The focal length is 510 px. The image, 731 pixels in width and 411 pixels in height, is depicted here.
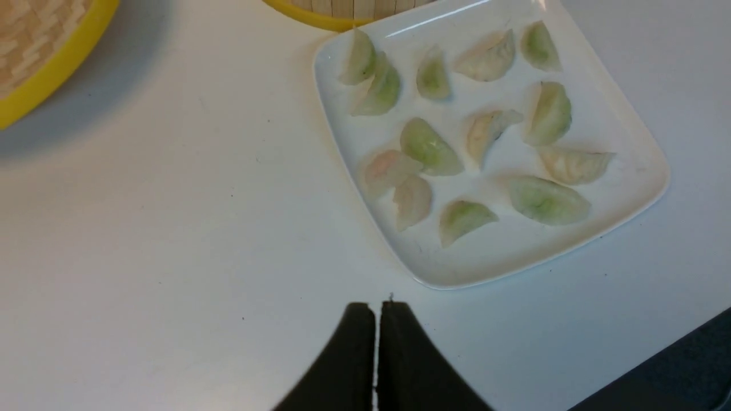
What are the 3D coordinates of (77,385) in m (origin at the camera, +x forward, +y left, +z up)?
(0.347, 0.195, -0.116)

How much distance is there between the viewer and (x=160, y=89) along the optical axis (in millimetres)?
427

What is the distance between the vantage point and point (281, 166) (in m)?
0.409

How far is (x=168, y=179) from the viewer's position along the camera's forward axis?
1.313 ft

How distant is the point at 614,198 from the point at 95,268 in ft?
1.297

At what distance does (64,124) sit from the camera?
0.412 metres

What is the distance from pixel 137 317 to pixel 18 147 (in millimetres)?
171

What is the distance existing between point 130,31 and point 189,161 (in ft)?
0.449

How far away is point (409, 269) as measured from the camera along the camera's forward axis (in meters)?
0.370

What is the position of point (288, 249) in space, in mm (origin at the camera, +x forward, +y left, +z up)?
(386, 60, -28)

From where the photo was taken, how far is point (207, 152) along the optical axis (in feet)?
1.344

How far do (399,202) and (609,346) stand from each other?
183 millimetres

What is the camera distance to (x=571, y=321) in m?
0.378

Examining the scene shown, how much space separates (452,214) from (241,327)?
17.5 centimetres

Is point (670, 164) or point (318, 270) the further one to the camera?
point (670, 164)

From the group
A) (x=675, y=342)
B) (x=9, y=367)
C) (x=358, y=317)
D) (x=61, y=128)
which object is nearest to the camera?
(x=358, y=317)

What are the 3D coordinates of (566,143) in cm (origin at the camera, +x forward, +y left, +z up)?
(42.2, -16.2, 5.6)

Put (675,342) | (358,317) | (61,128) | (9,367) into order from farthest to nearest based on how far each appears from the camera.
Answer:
(61,128) → (675,342) → (9,367) → (358,317)

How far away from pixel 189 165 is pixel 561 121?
297mm

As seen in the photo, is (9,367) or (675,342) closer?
(9,367)

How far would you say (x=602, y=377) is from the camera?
36.7cm

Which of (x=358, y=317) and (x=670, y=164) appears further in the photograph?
(x=670, y=164)

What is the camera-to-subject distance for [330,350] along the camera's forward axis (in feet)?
0.300
